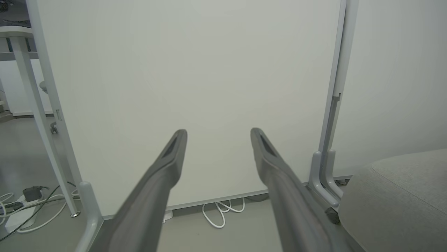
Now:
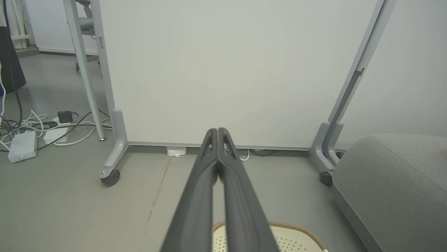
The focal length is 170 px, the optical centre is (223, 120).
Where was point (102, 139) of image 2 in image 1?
[75, 215]
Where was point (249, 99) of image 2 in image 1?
[232, 145]
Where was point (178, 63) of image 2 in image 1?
[148, 123]
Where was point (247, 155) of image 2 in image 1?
[242, 204]
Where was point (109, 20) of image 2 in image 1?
[65, 91]
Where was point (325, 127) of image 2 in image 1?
[317, 158]
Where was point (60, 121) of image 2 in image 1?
[26, 200]
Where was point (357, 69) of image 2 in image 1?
[334, 95]
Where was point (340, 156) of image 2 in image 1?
[341, 184]
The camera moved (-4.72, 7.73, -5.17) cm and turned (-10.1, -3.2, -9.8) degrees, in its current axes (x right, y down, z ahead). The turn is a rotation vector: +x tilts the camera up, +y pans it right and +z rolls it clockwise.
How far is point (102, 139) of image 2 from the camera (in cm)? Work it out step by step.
Match in image 1: (75, 215)
Lens distortion: too large to triangulate
Depth by eye ≈ 89.0 cm
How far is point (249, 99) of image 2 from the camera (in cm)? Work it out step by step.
Match in image 1: (232, 145)
Lens distortion: small
With the camera's turn undone = (232, 145) rotated by (10.1, 3.2, 9.8) degrees = (240, 117)
Disparity in y = 117 − 99 = 18 px
Pixels from centre = 117 − 120 = -3 px
Depth = (focal length × move down − pixels from centre × move ahead) ÷ disparity = (170 × 7.73 − (-3) × (-5.17)) ÷ 18 = (1314.1 − 15.51) ÷ 18 = 1298.59 ÷ 18 = 72.1 cm
